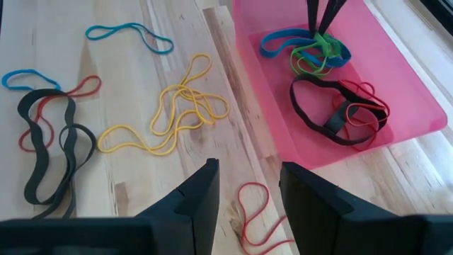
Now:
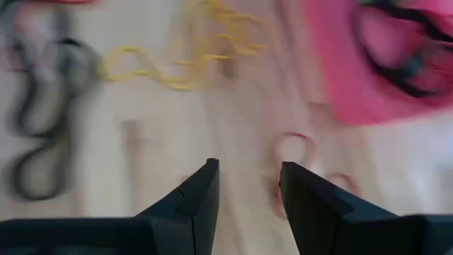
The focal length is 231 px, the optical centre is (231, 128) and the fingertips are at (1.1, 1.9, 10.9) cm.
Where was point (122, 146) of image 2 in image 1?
[115, 205]
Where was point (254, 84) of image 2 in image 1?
[218, 146]
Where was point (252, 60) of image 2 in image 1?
[216, 128]
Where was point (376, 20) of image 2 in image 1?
[308, 89]
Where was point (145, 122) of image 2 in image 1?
[133, 184]
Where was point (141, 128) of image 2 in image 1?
[130, 189]
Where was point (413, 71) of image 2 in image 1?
[339, 126]
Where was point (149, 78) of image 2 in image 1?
[136, 148]
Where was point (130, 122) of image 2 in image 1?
[122, 184]
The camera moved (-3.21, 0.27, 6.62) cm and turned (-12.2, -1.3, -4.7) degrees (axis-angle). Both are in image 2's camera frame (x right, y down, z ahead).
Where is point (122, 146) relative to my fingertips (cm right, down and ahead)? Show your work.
Match in image 1: (115, 205)
Lens distortion: small
Without the rotation = (115, 205) rotated by (12.2, 1.3, 4.7) degrees = (122, 144)
Shift in y = 144 - 146 = -2 px, too small to triangulate
Estimated depth: about 21.1 cm
Right of the camera: about -10.1 cm
Down from the camera: about 1.7 cm
From the fingertips = (right, down, depth) - fingertips = (-10.1, 1.7, 21.1) - (1.1, 1.9, 10.9) = (-11.2, -0.2, 10.2) cm
Would closing now pinch that exact spot? no
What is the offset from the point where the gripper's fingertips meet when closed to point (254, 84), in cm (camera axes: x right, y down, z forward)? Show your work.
Match in image 1: (218, 146)
Lens distortion: small
Without the rotation = (218, 146) rotated by (12.2, 1.3, 4.7) degrees = (224, 96)
Shift in x = 224 - 254 = -30 px
Pixels from centre = 224 - 231 = -7 px
Depth = (focal length * move right - pixels from centre * move ahead) / shift = (231 * (-3.21) - (-7) * 6.62) / (-30) = (-741.51 - (-46.34)) / (-30) = -695.17 / (-30) = 23.2 cm
Right of the camera = (x - centre x) * depth / focal length = (254 - 231) * 23.2 / 231 = 2.3 cm
Down from the camera = (y - centre y) * depth / focal length = (84 - 128) * 23.2 / 231 = -4.4 cm
From the fingertips = (right, down, depth) - fingertips = (2.3, -4.4, 23.2) - (1.1, 1.9, 10.9) = (1.2, -6.3, 12.3) cm
Would closing now pinch that exact spot? no
